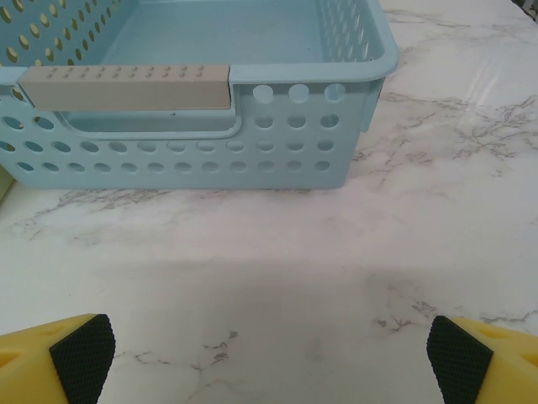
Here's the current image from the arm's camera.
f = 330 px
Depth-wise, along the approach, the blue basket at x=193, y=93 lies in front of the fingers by 6.3 cm.
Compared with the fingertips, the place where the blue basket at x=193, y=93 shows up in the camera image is higher.
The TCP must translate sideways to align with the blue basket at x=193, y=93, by 2.9 cm left.
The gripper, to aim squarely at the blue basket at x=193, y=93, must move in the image up.
